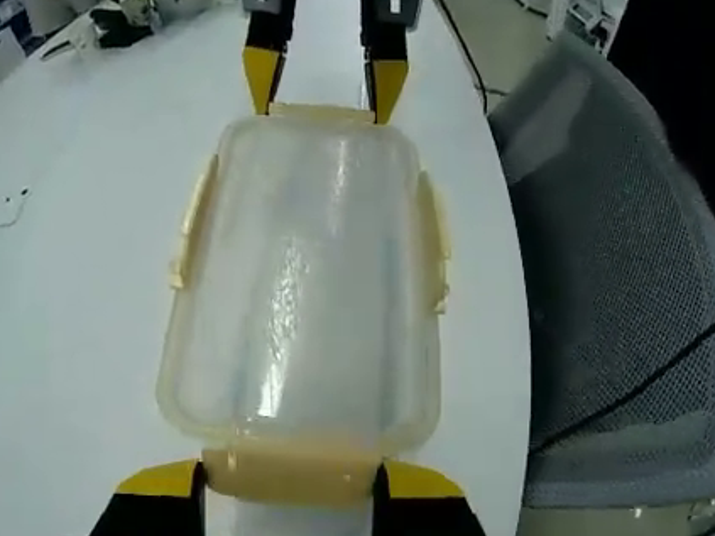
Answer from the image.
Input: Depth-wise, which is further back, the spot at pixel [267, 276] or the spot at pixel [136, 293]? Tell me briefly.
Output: That's the spot at pixel [136, 293].
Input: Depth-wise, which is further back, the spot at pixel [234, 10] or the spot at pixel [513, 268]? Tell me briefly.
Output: That's the spot at pixel [234, 10].
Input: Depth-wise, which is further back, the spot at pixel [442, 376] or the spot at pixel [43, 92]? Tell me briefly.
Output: That's the spot at pixel [43, 92].
